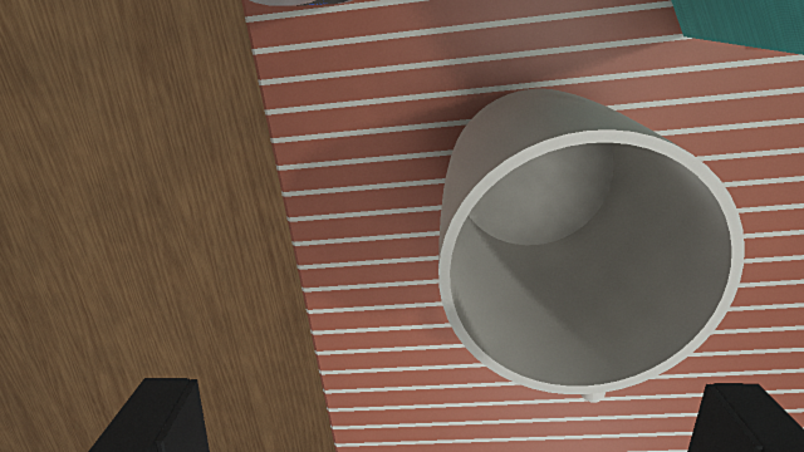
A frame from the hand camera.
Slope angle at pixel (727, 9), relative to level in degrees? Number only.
90
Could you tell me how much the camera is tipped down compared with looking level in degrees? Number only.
67
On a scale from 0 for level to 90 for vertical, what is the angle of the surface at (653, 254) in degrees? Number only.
88
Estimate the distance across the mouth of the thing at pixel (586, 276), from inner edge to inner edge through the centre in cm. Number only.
9
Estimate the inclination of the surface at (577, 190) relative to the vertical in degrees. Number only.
90
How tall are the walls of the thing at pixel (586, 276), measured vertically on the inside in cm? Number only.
11
